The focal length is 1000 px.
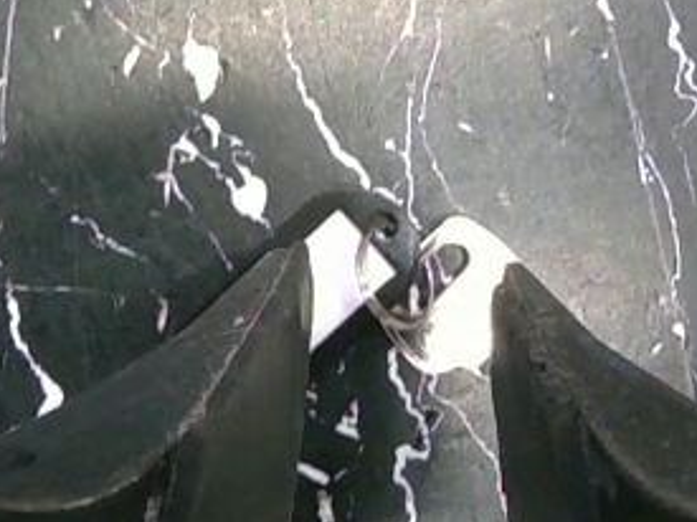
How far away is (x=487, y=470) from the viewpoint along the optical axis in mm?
176

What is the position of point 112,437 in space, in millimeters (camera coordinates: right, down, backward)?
(-19, 14, -83)

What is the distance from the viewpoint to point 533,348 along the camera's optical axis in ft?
0.344

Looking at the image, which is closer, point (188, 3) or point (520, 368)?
point (520, 368)

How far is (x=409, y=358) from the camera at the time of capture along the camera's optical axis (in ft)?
0.562

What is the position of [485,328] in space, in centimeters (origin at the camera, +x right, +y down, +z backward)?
(2.4, 1.1, -17.2)

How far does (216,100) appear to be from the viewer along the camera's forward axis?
0.160m

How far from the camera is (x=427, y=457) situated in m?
0.174

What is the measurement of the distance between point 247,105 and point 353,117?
0.018 meters

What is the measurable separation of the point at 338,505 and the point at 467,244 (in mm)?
49

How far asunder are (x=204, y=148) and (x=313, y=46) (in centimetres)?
2.4

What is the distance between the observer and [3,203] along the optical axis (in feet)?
0.519

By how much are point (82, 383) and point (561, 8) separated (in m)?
0.101

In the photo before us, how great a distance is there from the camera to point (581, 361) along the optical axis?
100 millimetres

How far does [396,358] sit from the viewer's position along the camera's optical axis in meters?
0.171

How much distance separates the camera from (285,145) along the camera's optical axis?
163 mm

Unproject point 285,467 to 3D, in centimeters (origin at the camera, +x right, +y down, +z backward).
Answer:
(-0.8, 2.5, -12.7)

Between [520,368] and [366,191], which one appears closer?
[520,368]
